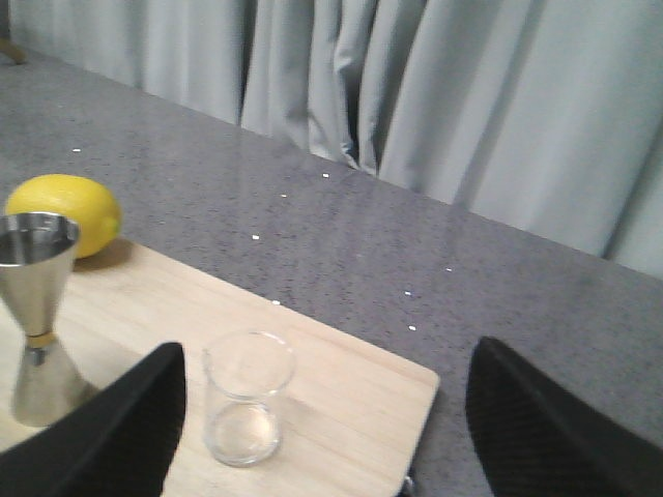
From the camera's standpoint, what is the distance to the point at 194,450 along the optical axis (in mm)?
290

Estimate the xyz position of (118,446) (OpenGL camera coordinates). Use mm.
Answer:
(-33, -32, -79)

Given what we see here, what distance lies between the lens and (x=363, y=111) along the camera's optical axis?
0.644 meters

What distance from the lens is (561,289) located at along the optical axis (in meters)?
0.527

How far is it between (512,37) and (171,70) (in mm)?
498

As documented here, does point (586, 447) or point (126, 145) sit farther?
point (126, 145)

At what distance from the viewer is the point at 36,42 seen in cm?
87.3

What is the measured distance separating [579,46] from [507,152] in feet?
0.452

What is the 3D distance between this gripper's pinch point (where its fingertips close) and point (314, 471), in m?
0.200

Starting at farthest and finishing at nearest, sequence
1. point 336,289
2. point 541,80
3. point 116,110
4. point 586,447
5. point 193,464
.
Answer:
point 116,110, point 541,80, point 336,289, point 193,464, point 586,447

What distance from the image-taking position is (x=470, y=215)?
2.088 ft

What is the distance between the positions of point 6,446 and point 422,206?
486 mm

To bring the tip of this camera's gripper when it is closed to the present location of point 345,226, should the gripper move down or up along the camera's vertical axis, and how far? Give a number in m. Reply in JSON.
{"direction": "up", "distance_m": 0.044}

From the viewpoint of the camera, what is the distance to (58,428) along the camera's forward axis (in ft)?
0.257

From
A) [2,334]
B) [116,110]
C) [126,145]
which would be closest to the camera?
[2,334]

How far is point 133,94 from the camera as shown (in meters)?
0.791

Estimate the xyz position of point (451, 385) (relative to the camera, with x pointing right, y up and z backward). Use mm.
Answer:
(88, -113, -387)

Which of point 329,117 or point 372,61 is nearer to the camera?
point 372,61

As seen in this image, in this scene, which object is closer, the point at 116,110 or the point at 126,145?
the point at 126,145

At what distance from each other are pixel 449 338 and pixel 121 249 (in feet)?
0.945

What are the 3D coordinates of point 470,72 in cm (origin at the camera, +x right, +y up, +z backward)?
(16.0, 19.5, -60.4)

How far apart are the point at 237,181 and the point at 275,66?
17.4 centimetres

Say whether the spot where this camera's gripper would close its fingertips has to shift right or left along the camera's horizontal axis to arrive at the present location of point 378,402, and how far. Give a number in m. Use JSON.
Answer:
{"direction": "right", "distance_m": 0.028}

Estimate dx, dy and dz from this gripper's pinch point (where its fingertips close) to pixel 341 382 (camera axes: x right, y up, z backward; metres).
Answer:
(0.003, -0.067, -0.230)

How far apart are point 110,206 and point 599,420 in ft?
1.267

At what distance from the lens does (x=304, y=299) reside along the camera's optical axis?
44.4cm

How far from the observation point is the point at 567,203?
589mm
